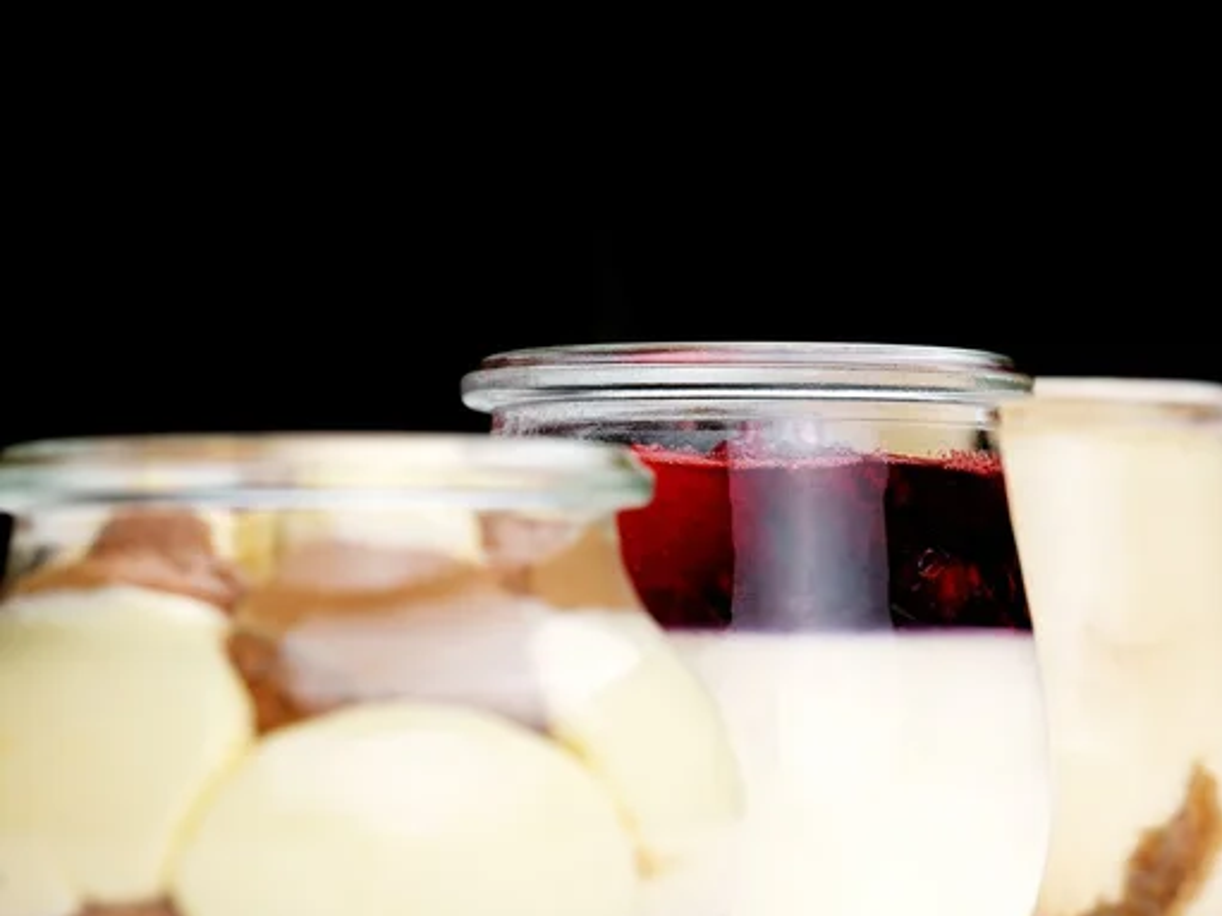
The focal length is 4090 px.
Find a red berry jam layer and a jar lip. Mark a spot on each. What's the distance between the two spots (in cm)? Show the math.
Red berry jam layer: at (826, 544), depth ≈ 47.9 cm
Jar lip: at (744, 374), depth ≈ 48.1 cm
Difference in the image plane ≈ 2.2 cm
Depth difference = 48.1 - 47.9 = 0.2 cm
Distance = √(difference in the image plane² + depth difference²) = √(2.2² + 0.2²) = 2.2 cm
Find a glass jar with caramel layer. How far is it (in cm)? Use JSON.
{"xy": [1146, 670], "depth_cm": 53.9}
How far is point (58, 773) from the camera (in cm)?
40.9
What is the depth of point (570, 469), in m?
0.424
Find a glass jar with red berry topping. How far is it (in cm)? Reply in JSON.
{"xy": [833, 663], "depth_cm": 47.6}
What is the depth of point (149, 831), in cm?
40.3
